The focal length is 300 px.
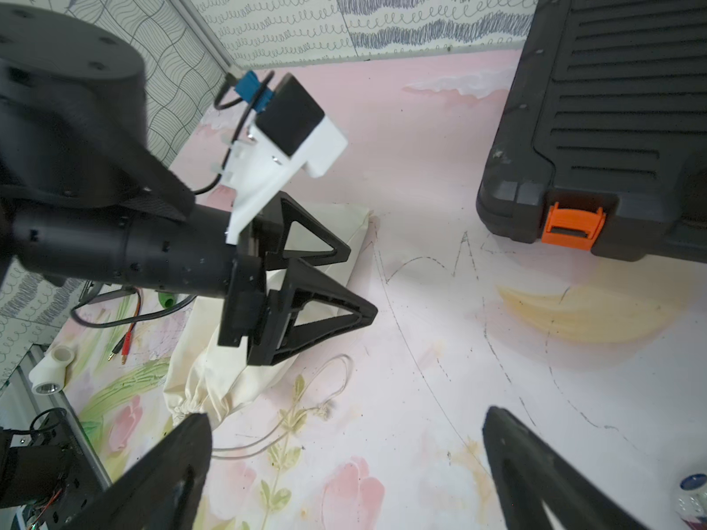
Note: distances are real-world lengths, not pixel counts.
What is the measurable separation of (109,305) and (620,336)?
28.66 inches

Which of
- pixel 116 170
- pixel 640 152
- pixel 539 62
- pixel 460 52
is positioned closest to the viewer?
pixel 116 170

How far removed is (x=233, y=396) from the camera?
0.308 meters

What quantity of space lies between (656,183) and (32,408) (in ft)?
2.858

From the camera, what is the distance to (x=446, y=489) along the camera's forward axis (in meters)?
0.251

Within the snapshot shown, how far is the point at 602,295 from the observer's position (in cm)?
26.1

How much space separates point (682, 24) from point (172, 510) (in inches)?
16.84

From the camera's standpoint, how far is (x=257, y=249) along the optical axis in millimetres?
199

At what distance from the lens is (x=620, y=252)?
0.794ft

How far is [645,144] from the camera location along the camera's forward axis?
218 millimetres

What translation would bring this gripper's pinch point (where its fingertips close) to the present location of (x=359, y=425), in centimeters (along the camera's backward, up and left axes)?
(-19.9, -9.8, -0.7)

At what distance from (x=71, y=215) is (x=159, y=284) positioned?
0.173 feet

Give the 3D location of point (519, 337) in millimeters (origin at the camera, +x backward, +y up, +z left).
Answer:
(-272, -60, -148)

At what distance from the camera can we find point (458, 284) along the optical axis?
310 millimetres

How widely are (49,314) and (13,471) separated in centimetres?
33.5

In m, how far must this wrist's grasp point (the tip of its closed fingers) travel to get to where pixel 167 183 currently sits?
0.134

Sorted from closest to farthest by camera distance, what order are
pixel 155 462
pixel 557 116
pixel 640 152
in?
pixel 155 462 < pixel 640 152 < pixel 557 116

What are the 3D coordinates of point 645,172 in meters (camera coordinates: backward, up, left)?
(-0.212, 0.060, -0.204)

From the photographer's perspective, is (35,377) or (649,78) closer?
(649,78)

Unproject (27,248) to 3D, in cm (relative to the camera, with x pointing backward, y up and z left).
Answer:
(-14.4, 0.8, 16.5)

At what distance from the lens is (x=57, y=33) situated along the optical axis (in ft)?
0.388

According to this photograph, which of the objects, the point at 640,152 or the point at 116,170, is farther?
the point at 640,152

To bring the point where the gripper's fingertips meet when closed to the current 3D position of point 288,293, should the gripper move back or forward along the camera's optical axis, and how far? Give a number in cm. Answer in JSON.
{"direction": "forward", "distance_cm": 6.8}

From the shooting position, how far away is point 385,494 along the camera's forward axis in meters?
0.266

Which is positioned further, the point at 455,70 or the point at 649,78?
the point at 455,70

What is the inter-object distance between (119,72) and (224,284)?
0.109 metres

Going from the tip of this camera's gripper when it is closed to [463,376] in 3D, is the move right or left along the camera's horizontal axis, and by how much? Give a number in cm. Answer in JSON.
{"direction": "right", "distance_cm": 10.3}
